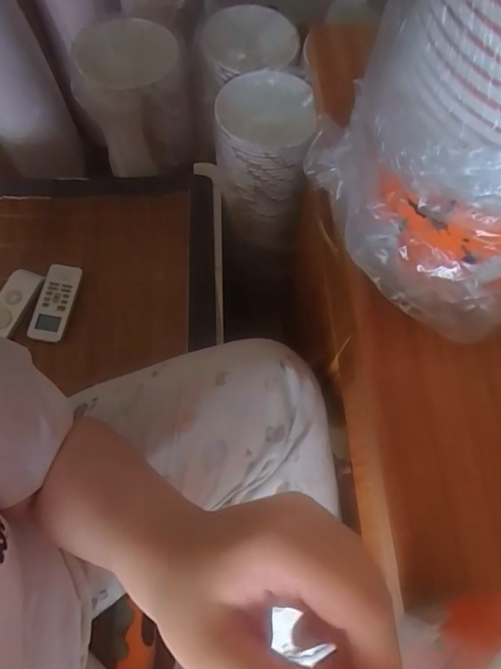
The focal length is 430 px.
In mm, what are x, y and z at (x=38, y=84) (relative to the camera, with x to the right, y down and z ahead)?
(-497, -586, 1006)

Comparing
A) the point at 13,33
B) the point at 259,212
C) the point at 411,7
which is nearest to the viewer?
the point at 411,7

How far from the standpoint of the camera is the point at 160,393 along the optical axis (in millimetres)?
467

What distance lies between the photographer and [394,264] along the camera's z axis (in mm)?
299

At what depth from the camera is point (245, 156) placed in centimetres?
66.8

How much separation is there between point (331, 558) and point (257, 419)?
10.85 inches

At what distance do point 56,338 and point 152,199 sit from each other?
0.962 ft

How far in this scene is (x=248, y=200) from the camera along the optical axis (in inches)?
30.48

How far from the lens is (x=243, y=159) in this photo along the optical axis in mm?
677

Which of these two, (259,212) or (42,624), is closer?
(42,624)

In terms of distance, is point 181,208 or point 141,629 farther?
point 181,208

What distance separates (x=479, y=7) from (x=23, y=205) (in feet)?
2.639

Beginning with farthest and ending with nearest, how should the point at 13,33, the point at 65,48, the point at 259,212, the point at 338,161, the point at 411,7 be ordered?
the point at 65,48, the point at 13,33, the point at 259,212, the point at 338,161, the point at 411,7

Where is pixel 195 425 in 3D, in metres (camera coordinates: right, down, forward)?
(-0.056, 0.091, 0.430)

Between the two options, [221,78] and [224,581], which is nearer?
[224,581]

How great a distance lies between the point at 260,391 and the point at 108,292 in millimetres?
398

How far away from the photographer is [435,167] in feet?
0.672

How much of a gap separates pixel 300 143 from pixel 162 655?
0.696 meters

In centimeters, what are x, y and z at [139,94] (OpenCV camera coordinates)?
(-18.8, -40.7, 73.0)

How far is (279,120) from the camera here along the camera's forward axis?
27.41 inches

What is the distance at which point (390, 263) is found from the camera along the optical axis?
30.0cm

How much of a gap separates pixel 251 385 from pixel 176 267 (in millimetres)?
349

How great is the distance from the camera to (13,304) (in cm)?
68.7
